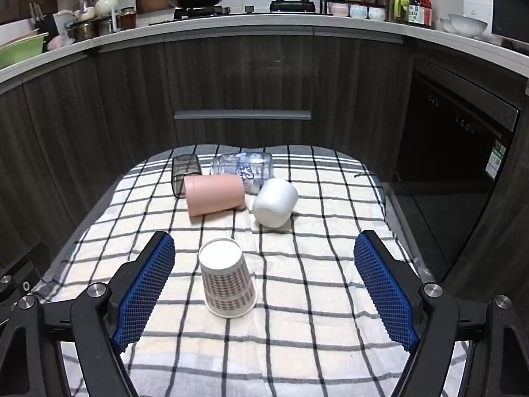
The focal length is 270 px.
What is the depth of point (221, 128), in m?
1.140
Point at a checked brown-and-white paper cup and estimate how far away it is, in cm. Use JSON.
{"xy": [227, 282], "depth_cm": 28.4}
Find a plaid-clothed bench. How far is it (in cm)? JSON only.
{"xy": [304, 344], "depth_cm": 27.3}
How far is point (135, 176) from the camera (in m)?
0.608
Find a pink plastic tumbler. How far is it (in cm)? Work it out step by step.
Location: (214, 194)
Edge pixels: (185, 197), (244, 189)
Span in the image = √((244 - 185)² + (197 - 189)²) = 60 px
Physical span ≈ 10.7 cm
Depth = focal length · physical span / span in the image = 270 · 10.7 / 60 = 48.1 cm
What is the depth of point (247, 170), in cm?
52.4
